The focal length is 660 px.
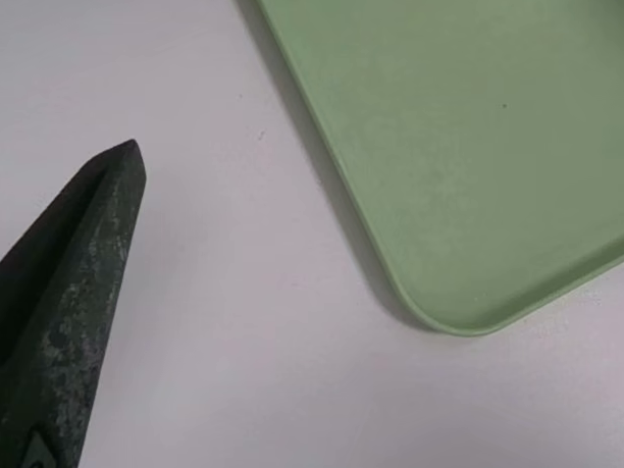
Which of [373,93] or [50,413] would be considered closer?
[50,413]

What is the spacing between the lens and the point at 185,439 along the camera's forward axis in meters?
0.27

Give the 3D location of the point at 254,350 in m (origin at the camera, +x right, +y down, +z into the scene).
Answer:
(-0.023, 0.047, 0.274)

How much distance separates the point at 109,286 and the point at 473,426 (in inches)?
8.45

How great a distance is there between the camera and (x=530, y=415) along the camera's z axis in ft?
0.94

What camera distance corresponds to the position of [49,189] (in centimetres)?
27.1

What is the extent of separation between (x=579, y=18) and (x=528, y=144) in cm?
7.2

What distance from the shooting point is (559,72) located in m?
0.31

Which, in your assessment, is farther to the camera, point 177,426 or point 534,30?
point 534,30

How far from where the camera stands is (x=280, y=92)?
0.947ft

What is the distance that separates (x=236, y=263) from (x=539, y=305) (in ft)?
0.43

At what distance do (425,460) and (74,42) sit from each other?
230 millimetres

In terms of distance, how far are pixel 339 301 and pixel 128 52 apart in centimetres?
14.0

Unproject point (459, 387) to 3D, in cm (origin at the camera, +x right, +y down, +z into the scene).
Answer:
(6.3, 6.5, 28.3)

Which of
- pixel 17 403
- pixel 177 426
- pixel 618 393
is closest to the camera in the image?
pixel 17 403

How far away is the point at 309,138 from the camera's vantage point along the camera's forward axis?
11.34 inches

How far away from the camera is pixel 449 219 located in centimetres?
29.0

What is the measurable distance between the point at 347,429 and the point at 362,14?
0.599ft

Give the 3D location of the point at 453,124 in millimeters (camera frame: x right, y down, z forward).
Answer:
(65, -50, 296)

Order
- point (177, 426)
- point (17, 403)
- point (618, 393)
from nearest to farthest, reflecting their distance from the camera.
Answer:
point (17, 403) < point (177, 426) < point (618, 393)

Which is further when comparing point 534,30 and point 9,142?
point 534,30

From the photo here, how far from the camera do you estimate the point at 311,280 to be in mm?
280

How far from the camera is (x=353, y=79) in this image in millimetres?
292
